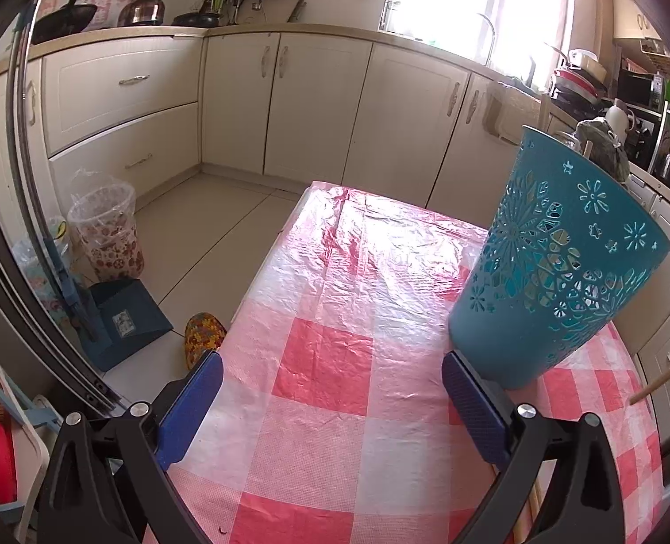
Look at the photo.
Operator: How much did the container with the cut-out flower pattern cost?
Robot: Can't tell from the photo.
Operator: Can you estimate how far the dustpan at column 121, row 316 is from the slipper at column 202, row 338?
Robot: 0.305 m.
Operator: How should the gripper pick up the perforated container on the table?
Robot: Grip its rim gently.
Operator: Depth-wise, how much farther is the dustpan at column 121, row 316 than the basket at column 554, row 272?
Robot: 0.455 m.
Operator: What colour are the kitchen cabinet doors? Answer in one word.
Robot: White
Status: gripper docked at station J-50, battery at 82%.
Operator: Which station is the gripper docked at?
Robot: The gripper is docked at station J-50.
